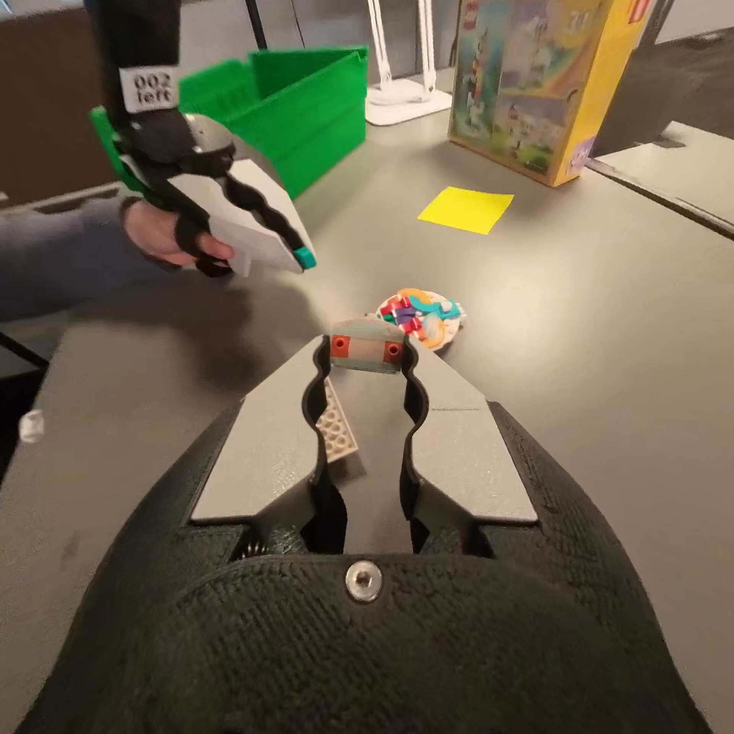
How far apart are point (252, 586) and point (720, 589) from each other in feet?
0.661

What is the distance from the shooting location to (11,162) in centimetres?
203.8

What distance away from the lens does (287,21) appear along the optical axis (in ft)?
6.787

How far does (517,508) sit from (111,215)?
0.358m

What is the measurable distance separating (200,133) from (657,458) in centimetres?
36.2

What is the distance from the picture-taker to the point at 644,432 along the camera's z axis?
177 mm

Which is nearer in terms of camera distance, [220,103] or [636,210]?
[636,210]

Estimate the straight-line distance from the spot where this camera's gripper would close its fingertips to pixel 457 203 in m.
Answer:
0.276

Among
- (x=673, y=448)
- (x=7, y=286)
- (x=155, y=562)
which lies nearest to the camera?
(x=155, y=562)

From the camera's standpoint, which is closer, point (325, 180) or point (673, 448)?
point (673, 448)

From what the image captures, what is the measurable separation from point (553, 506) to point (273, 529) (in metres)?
0.059

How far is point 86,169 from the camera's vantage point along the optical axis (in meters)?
2.169

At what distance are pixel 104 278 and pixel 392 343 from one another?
1.050 feet

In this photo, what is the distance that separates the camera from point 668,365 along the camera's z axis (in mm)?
200

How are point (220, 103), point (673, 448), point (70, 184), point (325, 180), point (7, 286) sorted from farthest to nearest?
point (70, 184) → point (220, 103) → point (325, 180) → point (7, 286) → point (673, 448)

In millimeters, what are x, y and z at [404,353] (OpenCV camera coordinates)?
(16, -6, 128)

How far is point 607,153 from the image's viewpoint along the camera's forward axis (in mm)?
384

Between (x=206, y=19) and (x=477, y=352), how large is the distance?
3.013 meters

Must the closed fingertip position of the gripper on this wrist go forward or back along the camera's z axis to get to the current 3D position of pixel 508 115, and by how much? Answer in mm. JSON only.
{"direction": "forward", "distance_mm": 197}

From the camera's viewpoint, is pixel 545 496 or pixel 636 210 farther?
pixel 636 210

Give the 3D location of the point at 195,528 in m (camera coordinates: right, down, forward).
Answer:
(-0.034, 0.032, 0.062)

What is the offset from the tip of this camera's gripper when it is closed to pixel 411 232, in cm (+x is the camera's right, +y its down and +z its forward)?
(4.6, -12.7, 16.8)

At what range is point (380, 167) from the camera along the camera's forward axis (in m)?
0.423

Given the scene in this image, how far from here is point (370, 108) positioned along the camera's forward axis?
0.566 meters

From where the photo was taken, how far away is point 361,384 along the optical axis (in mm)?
216

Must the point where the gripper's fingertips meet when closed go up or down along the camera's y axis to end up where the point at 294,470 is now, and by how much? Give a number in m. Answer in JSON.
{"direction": "down", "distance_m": 0.038}

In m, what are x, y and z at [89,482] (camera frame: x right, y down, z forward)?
(-0.174, 0.072, 0.193)
